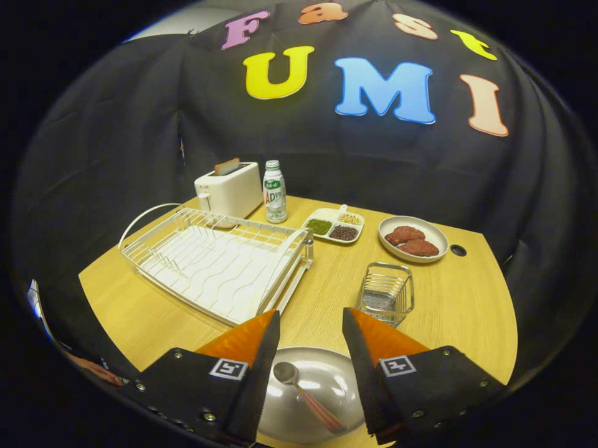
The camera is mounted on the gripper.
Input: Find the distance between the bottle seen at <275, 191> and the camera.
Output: 54.3 centimeters.
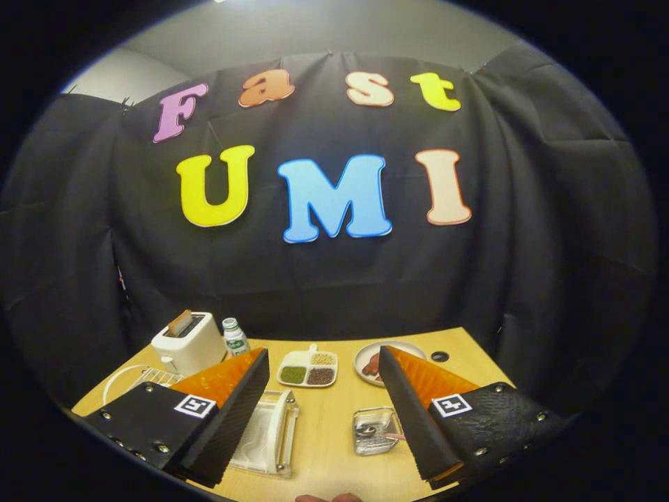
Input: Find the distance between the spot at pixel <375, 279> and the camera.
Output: 73.5 centimeters.
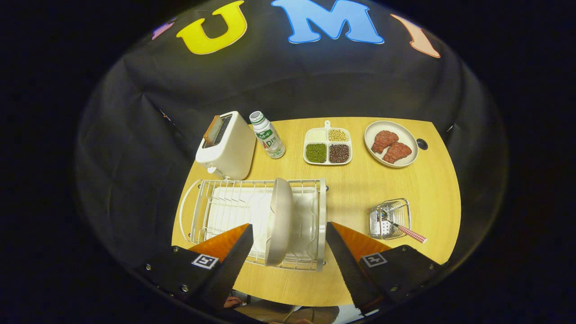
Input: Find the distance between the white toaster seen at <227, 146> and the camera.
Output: 37.9 centimeters.
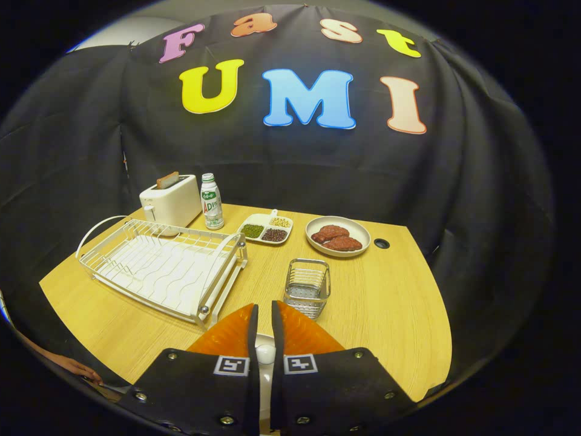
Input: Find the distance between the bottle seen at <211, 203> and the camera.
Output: 56.0 centimeters.
